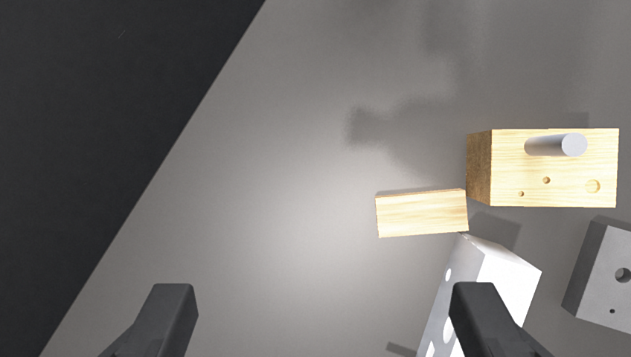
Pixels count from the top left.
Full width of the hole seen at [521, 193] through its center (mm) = 4 mm
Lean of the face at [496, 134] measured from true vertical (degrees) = 88 deg
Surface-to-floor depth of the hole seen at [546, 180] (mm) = 5 mm
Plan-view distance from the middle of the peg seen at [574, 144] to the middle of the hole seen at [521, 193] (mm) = 35 mm
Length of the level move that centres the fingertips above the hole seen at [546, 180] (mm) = 143 mm
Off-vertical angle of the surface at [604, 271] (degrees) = 90 deg
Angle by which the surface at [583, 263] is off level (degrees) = 90 deg
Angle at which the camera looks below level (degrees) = 83 deg
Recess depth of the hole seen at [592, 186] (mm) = 4 mm
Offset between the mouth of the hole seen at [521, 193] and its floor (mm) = 4 mm
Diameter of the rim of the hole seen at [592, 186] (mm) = 11 mm
